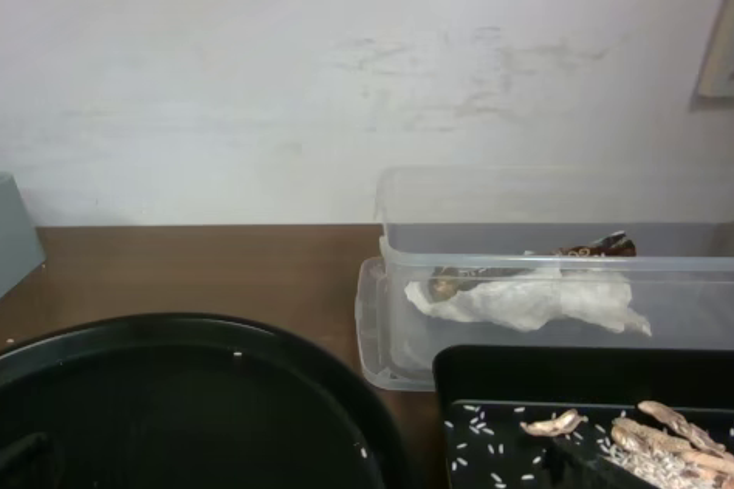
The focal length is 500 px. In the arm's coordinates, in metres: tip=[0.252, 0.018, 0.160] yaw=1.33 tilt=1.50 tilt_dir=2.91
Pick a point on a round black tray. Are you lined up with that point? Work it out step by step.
Round black tray: at (163, 404)
Going straight down, the gripper lands: below the image
Error right in the image ≈ -0.107 m
Error up in the image ≈ 0.201 m
Image right, in the arm's axes = (cos(yaw), sin(yaw)) = (cos(1.33), sin(1.33)) = (0.238, 0.971)
Image up, in the arm's axes = (-sin(yaw), cos(yaw)) = (-0.971, 0.238)
Move = error right × image right + error up × image up = -0.107 × (0.238, 0.971) + 0.201 × (-0.971, 0.238) = (-0.221, -0.056) m
Goal = tip + move = (0.252, 0.018) + (-0.221, -0.056) = (0.031, -0.038) m
Distance to move = √((-0.221)² + (-0.056)²) = 0.228 m
Lined up (within 0.02 m)? 0.228 ≥ 0.02, so no
